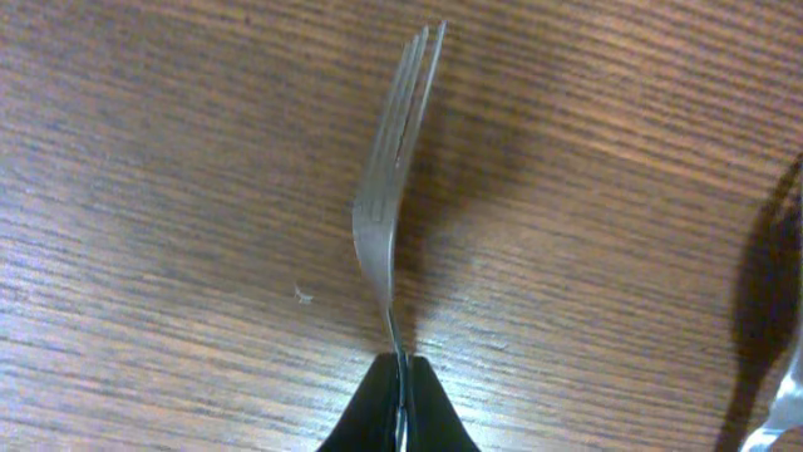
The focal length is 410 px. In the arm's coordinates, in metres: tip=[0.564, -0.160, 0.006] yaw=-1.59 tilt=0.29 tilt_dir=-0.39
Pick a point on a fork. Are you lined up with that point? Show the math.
Fork: at (378, 201)
Where the gripper would land: (393, 356)
Gap right in the image ≈ -0.004 m
Gap up in the image ≈ 0.040 m
Image right, in the arm's axes = (cos(yaw), sin(yaw)) = (cos(-1.59), sin(-1.59)) = (-0.019, -1.000)
Image up, in the arm's axes = (-sin(yaw), cos(yaw)) = (1.000, -0.019)
Move = gap right × image right + gap up × image up = -0.004 × (-0.019, -1.000) + 0.040 × (1.000, -0.019) = (0.040, 0.003) m
New position = tip + move = (0.564, -0.160) + (0.040, 0.003) = (0.604, -0.157) m
Distance to move = √(0.040² + 0.003²) = 0.040 m
Lined up (within 0.02 m)? 0.040 ≥ 0.02, so no
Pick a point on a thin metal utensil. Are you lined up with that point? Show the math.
Thin metal utensil: at (784, 418)
Where the gripper would land: (393, 356)
Gap right in the image ≈ 0.112 m
Gap up in the image ≈ -0.024 m
Image right, in the arm's axes = (cos(yaw), sin(yaw)) = (cos(-1.59), sin(-1.59)) = (-0.019, -1.000)
Image up, in the arm's axes = (-sin(yaw), cos(yaw)) = (1.000, -0.019)
Move = gap right × image right + gap up × image up = 0.112 × (-0.019, -1.000) + (-0.024) × (1.000, -0.019) = (-0.026, -0.112) m
New position = tip + move = (0.564, -0.160) + (-0.026, -0.112) = (0.538, -0.272) m
Distance to move = √((-0.026)² + (-0.112)²) = 0.115 m
Lined up (within 0.02 m)? 0.115 ≥ 0.02, so no
